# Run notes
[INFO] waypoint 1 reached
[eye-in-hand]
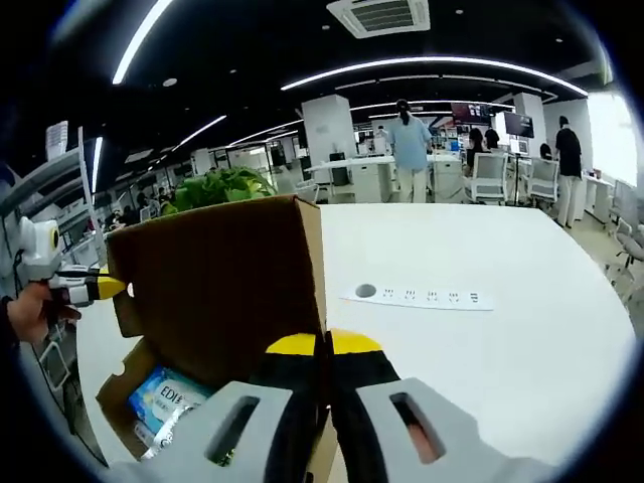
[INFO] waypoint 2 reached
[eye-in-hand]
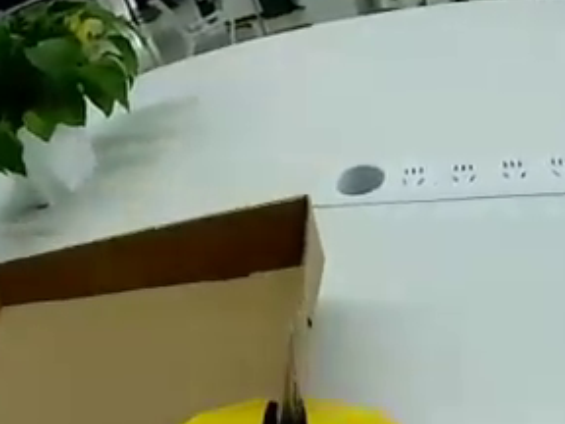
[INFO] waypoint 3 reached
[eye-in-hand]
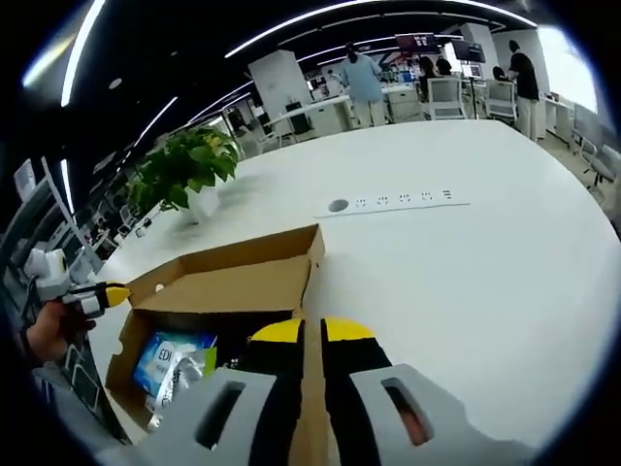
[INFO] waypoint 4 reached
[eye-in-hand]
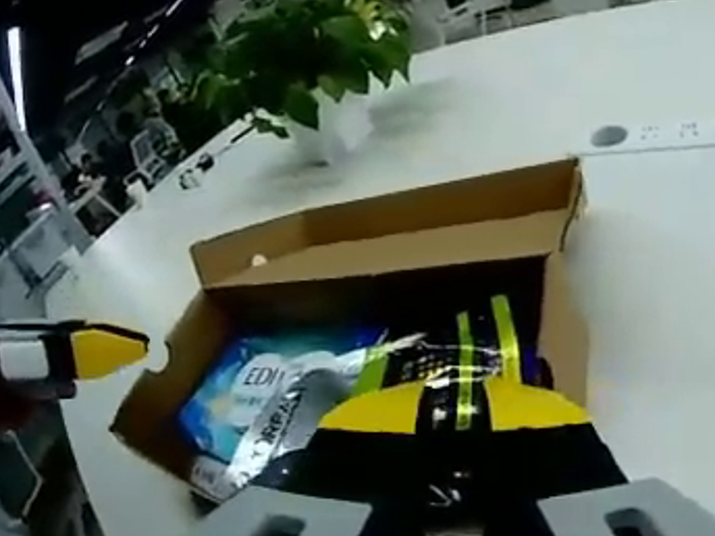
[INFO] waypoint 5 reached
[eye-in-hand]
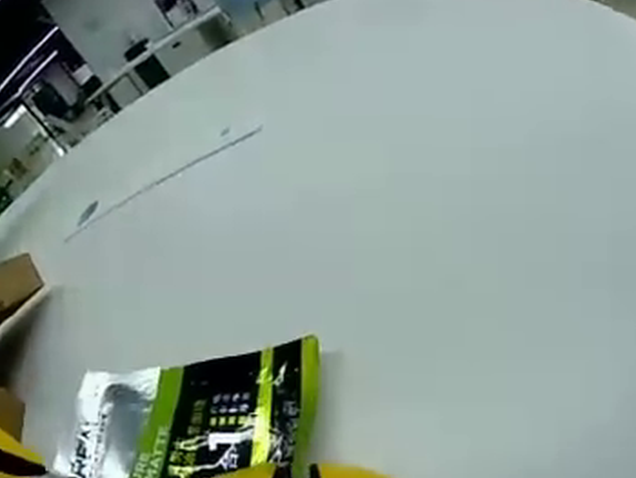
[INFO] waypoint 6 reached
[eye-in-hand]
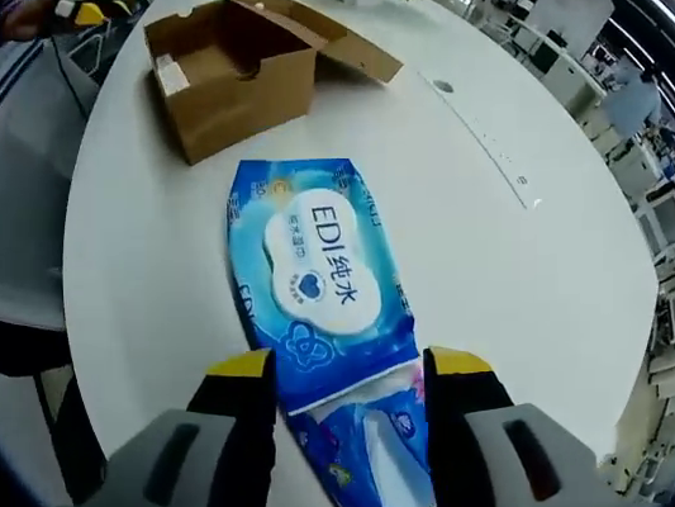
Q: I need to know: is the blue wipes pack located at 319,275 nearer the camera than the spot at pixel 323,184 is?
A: yes
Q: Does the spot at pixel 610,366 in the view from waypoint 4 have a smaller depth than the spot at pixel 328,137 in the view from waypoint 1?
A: yes
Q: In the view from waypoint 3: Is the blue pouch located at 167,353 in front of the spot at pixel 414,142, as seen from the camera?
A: yes
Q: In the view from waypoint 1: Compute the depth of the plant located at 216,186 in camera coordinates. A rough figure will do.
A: 0.5 m
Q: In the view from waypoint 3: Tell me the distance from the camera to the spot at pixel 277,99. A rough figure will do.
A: 4.5 m
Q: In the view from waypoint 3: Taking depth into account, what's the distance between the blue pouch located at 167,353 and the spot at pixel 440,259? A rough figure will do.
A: 0.4 m
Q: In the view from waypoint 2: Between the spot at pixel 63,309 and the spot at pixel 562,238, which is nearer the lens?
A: the spot at pixel 562,238
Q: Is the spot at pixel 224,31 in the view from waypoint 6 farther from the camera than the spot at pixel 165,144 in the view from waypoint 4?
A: no
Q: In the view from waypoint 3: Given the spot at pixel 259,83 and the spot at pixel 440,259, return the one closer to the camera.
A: the spot at pixel 440,259
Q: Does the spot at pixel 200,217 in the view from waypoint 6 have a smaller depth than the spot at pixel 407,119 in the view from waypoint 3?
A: yes
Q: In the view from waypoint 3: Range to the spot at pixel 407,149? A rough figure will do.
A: 0.5 m
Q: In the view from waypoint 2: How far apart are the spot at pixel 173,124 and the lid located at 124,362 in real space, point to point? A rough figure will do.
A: 0.5 m
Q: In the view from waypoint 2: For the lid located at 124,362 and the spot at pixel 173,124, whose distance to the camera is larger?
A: the spot at pixel 173,124
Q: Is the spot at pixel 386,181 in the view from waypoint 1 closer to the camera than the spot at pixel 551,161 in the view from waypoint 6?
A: no
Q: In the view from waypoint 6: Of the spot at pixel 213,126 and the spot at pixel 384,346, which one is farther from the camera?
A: the spot at pixel 213,126
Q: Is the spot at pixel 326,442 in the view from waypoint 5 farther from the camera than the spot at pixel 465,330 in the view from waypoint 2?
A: no
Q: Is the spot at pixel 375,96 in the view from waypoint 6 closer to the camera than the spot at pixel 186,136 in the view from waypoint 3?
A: yes
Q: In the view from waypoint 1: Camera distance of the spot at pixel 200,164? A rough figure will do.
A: 4.9 m
